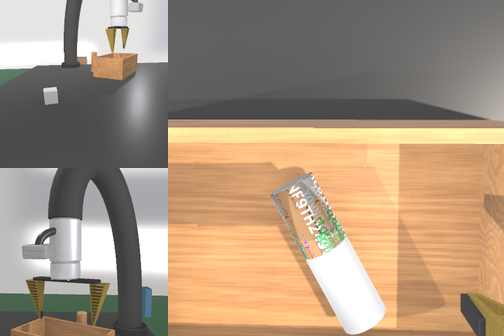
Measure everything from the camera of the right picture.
Prompt: How much left-right adjustment before the fingers are lined up with the bin at (235, 272) in millimeters?
Response: Measured sideways from the fingers, the position of the bin at (235, 272) is 26 mm to the left.

Prompt: Where does the battery at (328, 254) sit laterally compared with the fingertips in millimeters?
Response: Compared with the fingertips, the battery at (328, 254) sits off to the side by 18 mm to the right.

Prompt: So how far away from us is the bin at (235, 272) in this picture in millimeters?
Response: From the viewpoint of this photo, the bin at (235, 272) is 208 mm away.

Prompt: Project the fingertip-to-battery at (328, 254) vector onto the approach axis: how long is it in millimeters?
Response: Along the gripper's pointing direction, the battery at (328, 254) lies ahead of the fingertips by 60 mm.

